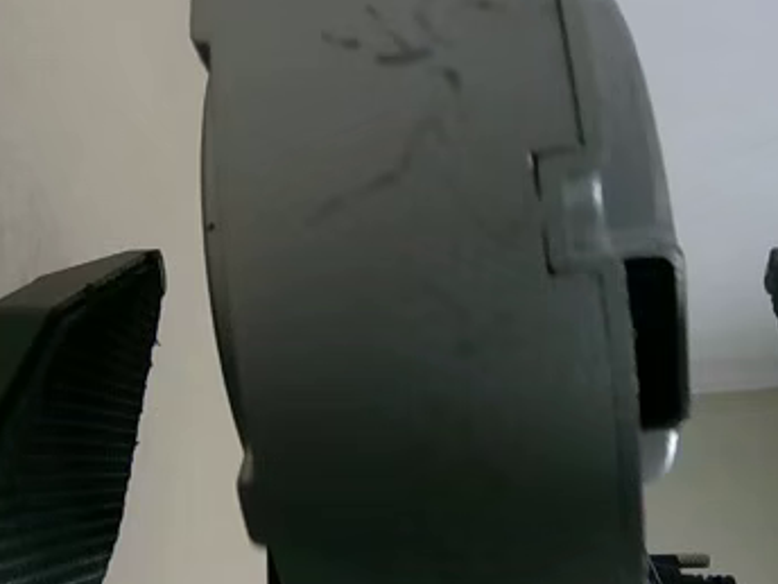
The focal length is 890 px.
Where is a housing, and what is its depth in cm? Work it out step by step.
Position in the image: (394, 247)
Endpoints: (216, 321), (679, 254)
Apparent span = sqrt((679 - 216)^2 + (321 - 254)^2) = 468 px
Real span: about 4.1 cm
Distance = focal length * real span / apparent span = 890 * 4.1 / 468 = 7.8 cm
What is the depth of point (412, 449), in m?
0.070
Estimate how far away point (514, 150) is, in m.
0.073
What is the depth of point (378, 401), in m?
0.071
